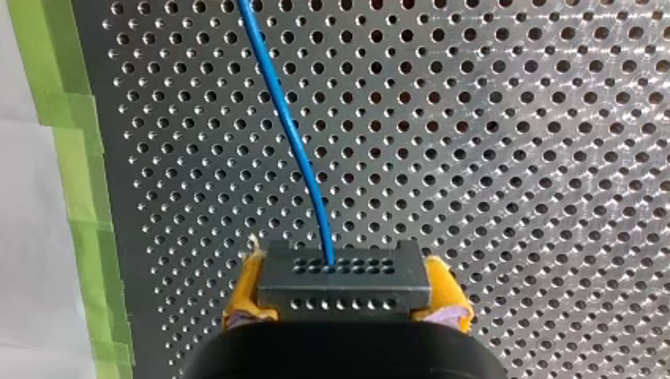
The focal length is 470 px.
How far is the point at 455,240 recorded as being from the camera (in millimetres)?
366

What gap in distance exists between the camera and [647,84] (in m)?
0.307

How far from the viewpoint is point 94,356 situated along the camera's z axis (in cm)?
46.8

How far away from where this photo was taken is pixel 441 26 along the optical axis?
30.9cm

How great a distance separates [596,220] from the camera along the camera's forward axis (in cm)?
34.6

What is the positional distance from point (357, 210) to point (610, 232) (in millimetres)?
185

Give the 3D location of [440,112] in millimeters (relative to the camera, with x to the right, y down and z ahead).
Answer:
(72, -63, 331)

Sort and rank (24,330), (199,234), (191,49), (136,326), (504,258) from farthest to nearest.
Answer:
1. (24,330)
2. (136,326)
3. (199,234)
4. (504,258)
5. (191,49)

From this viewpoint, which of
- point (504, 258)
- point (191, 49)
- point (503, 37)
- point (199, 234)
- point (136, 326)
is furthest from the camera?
point (136, 326)

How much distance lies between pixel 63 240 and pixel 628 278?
46.4cm

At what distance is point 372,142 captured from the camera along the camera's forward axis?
0.345 metres

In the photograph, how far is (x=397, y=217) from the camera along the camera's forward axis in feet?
1.199

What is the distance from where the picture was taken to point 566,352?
392 millimetres

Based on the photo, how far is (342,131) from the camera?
1.133 feet

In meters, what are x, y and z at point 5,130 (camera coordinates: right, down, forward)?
(-0.267, -0.059, 0.384)

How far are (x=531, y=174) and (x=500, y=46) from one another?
0.092 m

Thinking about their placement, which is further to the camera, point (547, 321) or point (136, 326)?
point (136, 326)

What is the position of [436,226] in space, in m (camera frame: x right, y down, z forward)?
(0.076, 0.018, 0.364)

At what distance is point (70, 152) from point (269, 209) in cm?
16.6

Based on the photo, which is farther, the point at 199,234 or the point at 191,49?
the point at 199,234

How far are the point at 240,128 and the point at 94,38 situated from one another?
0.397 feet

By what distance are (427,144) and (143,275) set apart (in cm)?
27.1
